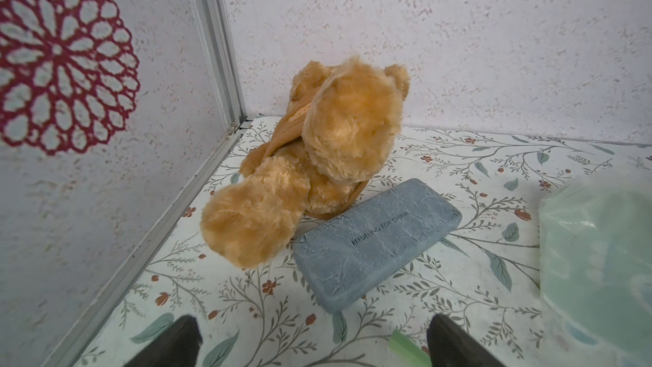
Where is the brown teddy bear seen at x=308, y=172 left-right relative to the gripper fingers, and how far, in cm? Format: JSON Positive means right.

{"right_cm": -1}

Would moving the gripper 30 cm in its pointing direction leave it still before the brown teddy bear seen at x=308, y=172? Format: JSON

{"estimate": false}

